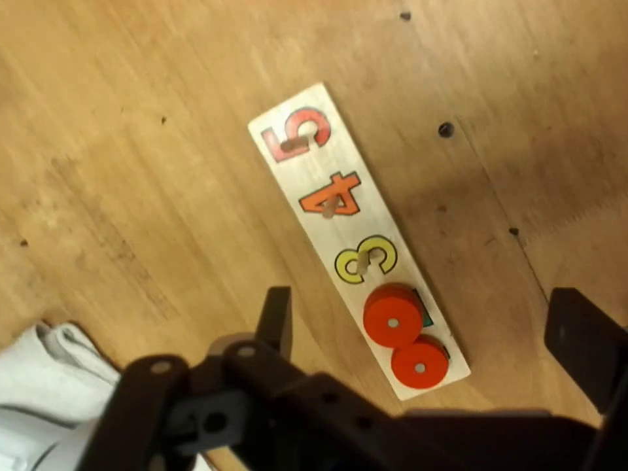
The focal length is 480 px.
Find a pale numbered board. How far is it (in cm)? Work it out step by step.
Position in the image: (318, 171)
Endpoints: (324, 265), (396, 227)
Span in the image = √((396 − 324)² + (265 − 227)²) = 81 px
Actual span ≈ 5.3 cm
Depth = focal length × actual span ÷ span in the image = 480 × 5.3 ÷ 81 = 31.4 cm
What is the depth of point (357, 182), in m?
0.298
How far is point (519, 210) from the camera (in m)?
0.299
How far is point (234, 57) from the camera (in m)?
0.293
